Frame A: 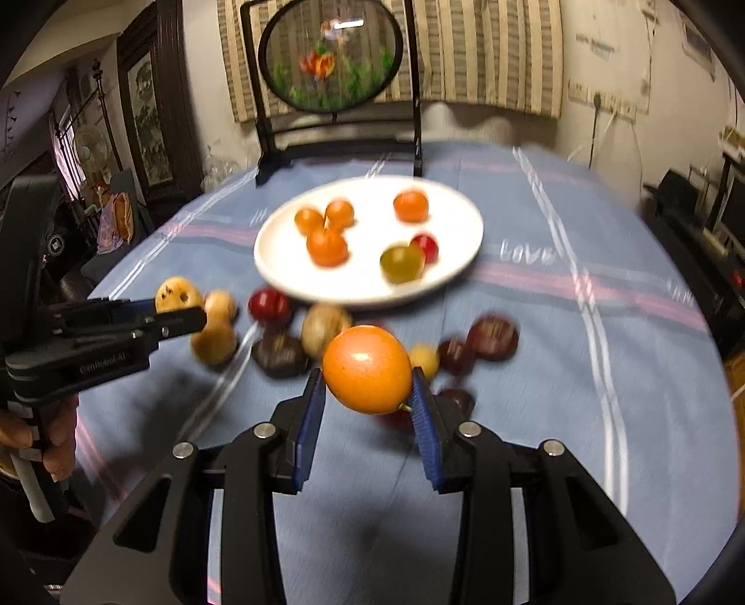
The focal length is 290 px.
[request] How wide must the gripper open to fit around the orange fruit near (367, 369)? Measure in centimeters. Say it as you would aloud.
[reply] Four centimetres
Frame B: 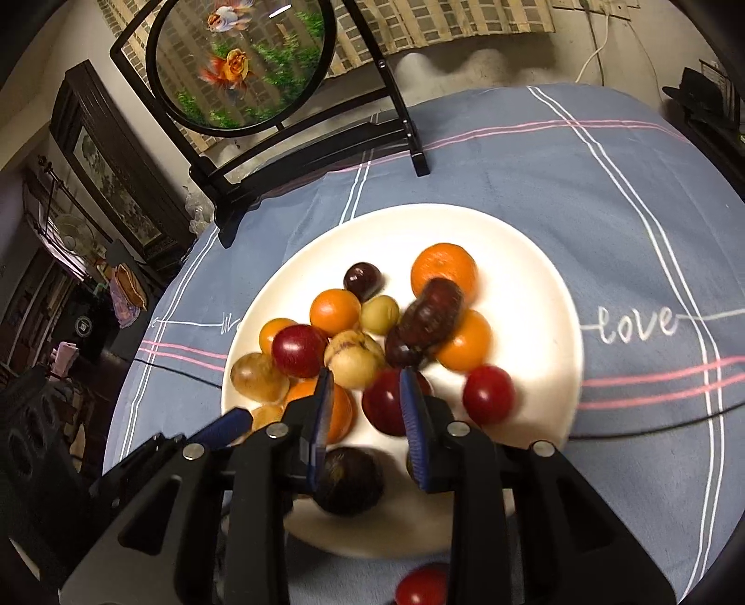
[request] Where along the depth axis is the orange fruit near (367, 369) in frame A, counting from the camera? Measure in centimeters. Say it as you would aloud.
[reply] Ten centimetres
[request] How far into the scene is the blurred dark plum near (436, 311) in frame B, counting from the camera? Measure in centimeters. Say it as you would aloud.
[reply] Thirteen centimetres
